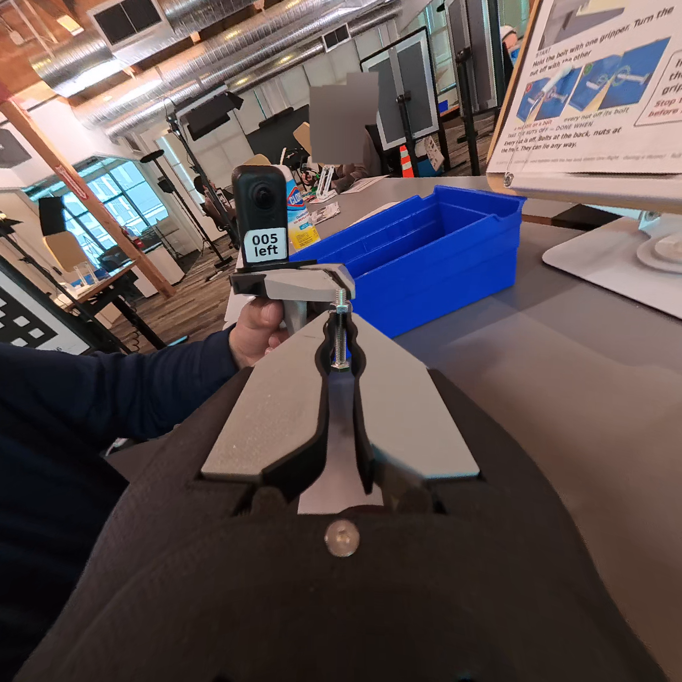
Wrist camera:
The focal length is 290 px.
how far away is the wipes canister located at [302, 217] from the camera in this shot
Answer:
0.800 metres or so.
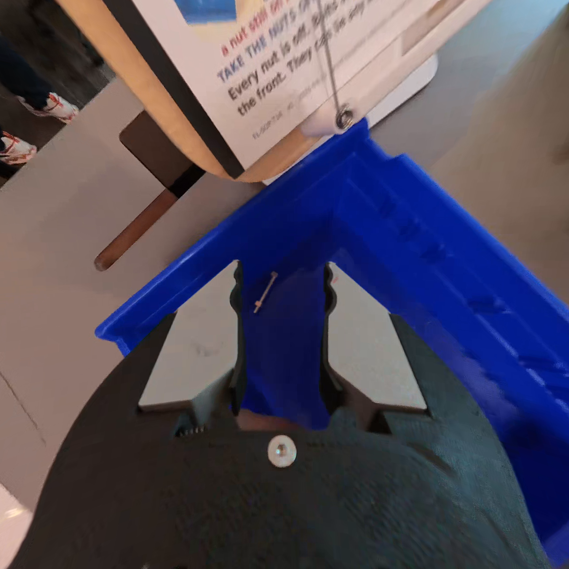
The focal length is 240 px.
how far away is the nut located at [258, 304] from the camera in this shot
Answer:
0.230 metres or so.
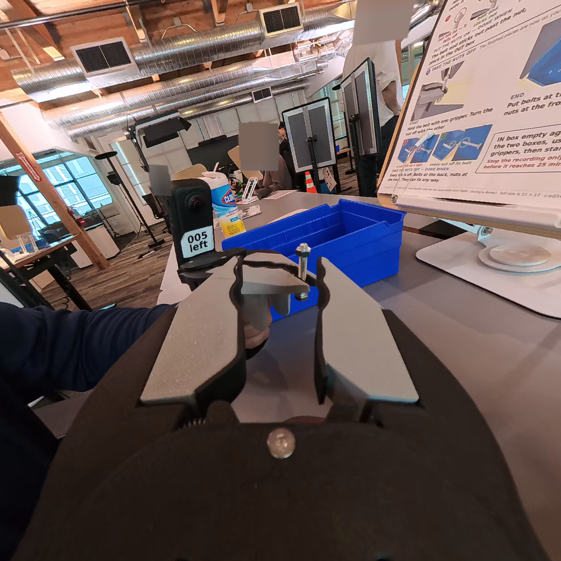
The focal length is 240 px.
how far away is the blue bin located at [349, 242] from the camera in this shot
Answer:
0.333 metres or so.
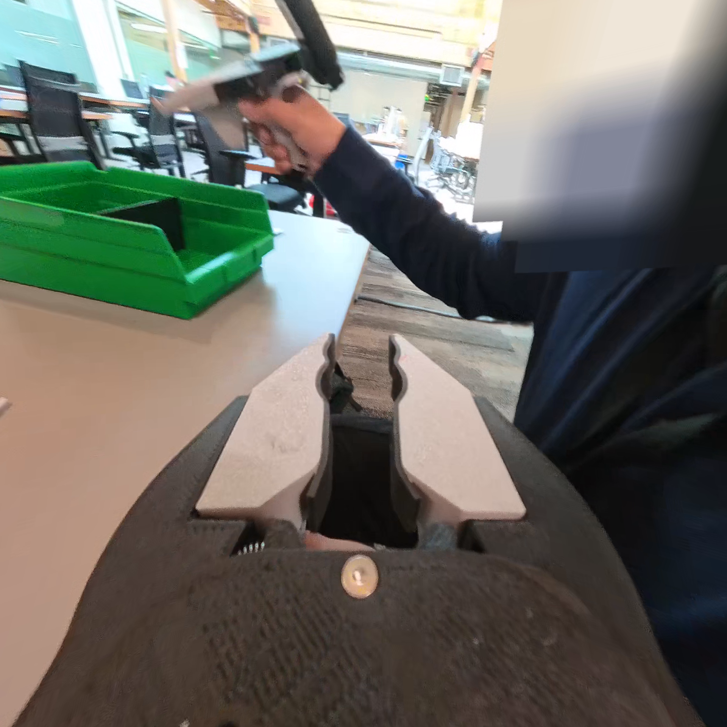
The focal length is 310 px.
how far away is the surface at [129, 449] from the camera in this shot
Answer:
0.212 metres or so.
